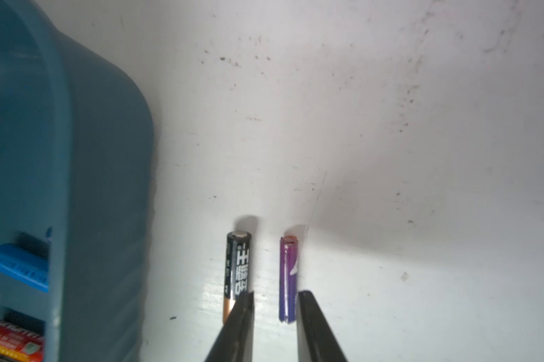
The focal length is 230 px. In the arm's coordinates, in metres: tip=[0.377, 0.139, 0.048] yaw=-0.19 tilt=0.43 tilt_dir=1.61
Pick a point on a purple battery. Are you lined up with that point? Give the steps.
Purple battery: pixel (287, 281)
Going straight down, the gripper lands at: (277, 268)
Error right in the image ≈ 0.005 m
Error up in the image ≈ -0.006 m
Image right, in the arm's axes = (cos(yaw), sin(yaw)) = (cos(-0.19), sin(-0.19)) = (0.982, -0.189)
Image up, in the arm's axes = (-sin(yaw), cos(yaw)) = (0.189, 0.982)
Move = error right × image right + error up × image up = 0.005 × (0.982, -0.189) + (-0.006) × (0.189, 0.982) = (0.004, -0.007) m
Goal = tip + move = (0.377, 0.139) + (0.004, -0.007) = (0.381, 0.132) m
Distance to move = √(0.004² + (-0.007)²) = 0.008 m
Lined up (within 0.02 m)? 0.008 < 0.02, so yes
